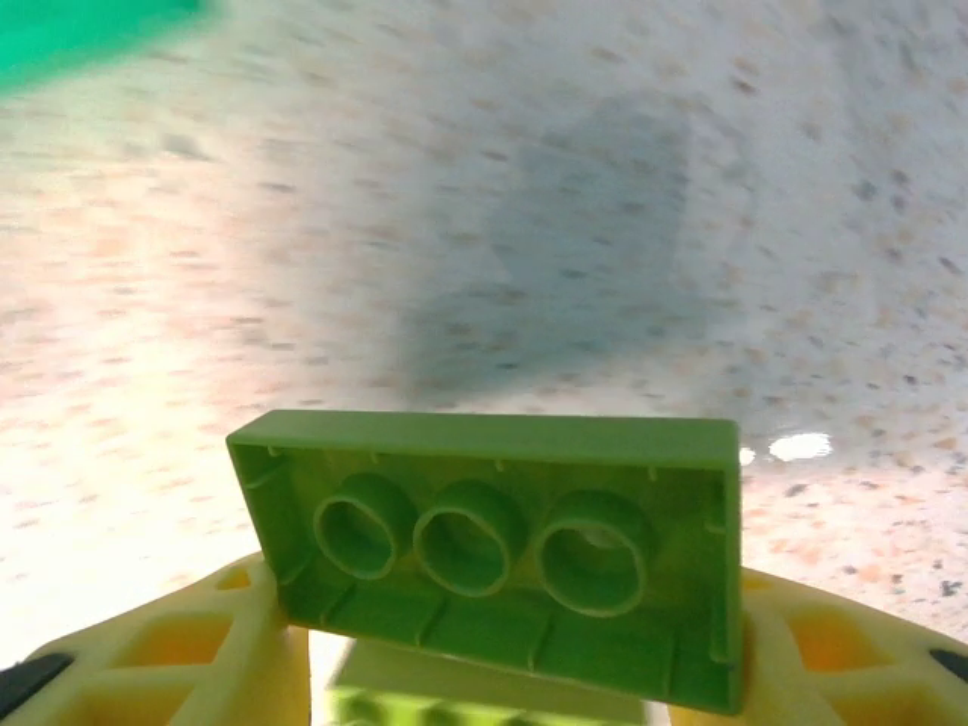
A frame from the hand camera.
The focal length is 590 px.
Operator: The lime green lego seen at x=542, y=545 is how far from the camera?
(A) 7.1 cm
(B) 10.8 cm
(C) 4.7 cm
(D) 16.4 cm
Robot: (A)
Operator: Hey, how wide's the lime green lego seen at x=542, y=545?
(A) 9.4 cm
(B) 3.3 cm
(C) 5.6 cm
(D) 15.9 cm
Robot: (B)
